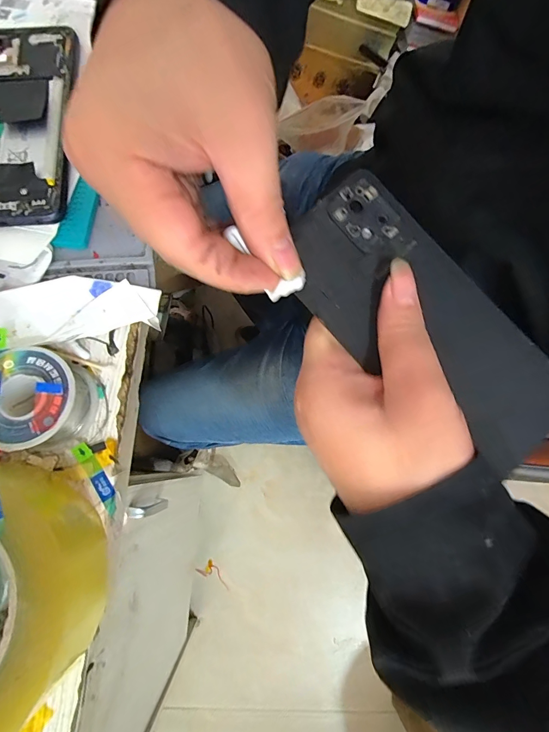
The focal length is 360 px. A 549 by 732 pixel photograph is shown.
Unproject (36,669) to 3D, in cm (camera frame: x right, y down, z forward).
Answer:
(-9.5, 12.2, 14.4)

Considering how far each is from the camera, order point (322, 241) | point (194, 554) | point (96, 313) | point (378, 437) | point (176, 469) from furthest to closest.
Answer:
point (194, 554) → point (176, 469) → point (96, 313) → point (322, 241) → point (378, 437)

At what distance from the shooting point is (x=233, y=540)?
0.887 metres

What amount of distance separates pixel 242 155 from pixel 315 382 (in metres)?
0.094

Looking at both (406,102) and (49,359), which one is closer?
(49,359)

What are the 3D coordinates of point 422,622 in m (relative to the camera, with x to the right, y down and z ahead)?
(0.053, 0.092, 0.129)

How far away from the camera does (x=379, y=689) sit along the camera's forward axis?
804mm

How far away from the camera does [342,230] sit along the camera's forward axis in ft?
0.579

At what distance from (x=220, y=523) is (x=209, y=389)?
1.803 ft

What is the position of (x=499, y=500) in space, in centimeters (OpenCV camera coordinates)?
(8.9, 5.3, 14.1)

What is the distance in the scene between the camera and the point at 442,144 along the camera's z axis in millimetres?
256

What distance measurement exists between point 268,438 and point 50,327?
0.334 metres

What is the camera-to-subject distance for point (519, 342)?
0.177 metres

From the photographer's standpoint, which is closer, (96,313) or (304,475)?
(96,313)

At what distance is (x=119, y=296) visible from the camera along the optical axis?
0.225m

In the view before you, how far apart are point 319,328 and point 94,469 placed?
15.2 centimetres

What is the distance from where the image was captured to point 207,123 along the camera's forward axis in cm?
12.6

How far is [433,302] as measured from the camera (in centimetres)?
17.4

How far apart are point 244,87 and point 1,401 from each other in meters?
0.188

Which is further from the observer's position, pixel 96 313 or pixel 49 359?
pixel 96 313

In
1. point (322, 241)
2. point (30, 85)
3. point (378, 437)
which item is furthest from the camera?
point (30, 85)

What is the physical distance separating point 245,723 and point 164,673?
0.281 meters

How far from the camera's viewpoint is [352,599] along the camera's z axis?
2.704 ft
